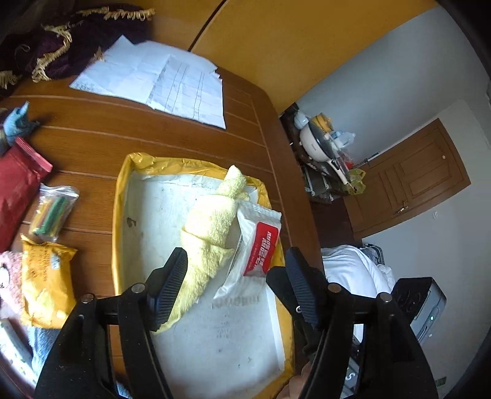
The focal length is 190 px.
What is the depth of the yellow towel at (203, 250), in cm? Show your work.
Real size ≈ 5.1 cm
Endpoints: (181, 245), (228, 257)
Size in the image = √((228 - 181)² + (257 - 245)²) = 49 px
Depth = focal length · real size / size in the image = 190 · 5.1 / 49 = 19.8 cm
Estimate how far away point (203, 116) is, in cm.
32.0
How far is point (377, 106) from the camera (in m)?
1.23
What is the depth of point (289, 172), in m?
0.42
